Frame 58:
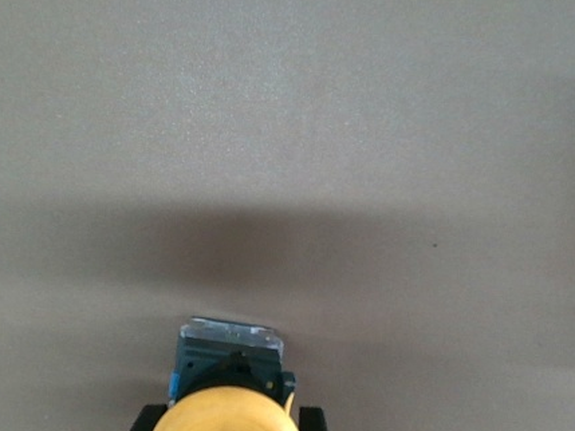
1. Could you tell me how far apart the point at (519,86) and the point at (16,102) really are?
Around 0.184 m
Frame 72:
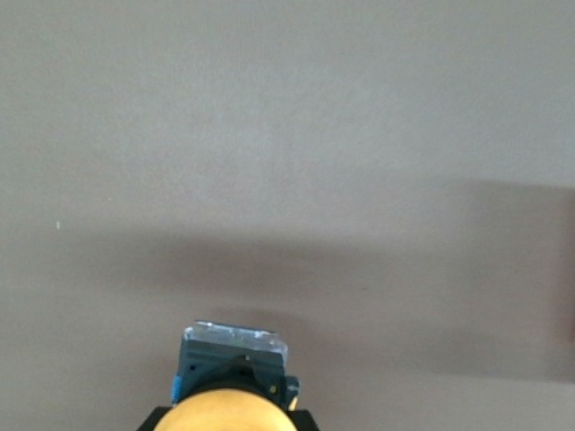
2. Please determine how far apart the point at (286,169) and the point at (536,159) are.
Around 0.139 m
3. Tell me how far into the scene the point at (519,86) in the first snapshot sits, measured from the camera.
Around 0.196 m
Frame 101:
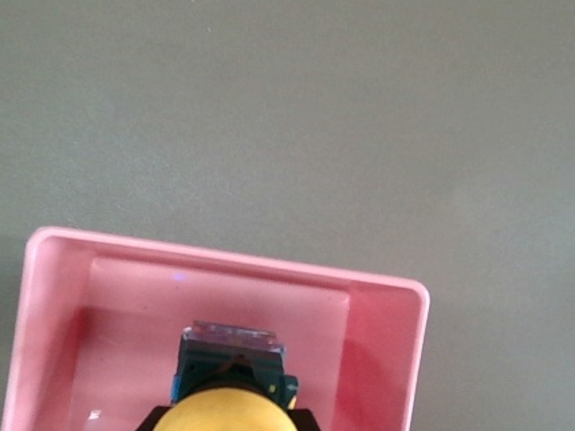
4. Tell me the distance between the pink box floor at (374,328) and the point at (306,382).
Around 0.050 m
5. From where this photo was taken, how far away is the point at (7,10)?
Around 0.240 m
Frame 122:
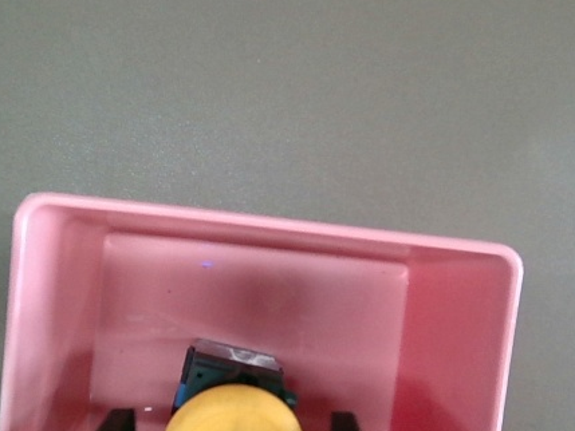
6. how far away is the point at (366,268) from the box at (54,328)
Around 0.123 m
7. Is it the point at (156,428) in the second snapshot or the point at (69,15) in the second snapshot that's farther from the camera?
The point at (69,15) in the second snapshot
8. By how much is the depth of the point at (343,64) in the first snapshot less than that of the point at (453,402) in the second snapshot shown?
0.104 m
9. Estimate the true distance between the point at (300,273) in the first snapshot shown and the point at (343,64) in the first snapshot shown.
Around 0.079 m
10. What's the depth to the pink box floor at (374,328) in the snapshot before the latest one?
Around 0.227 m
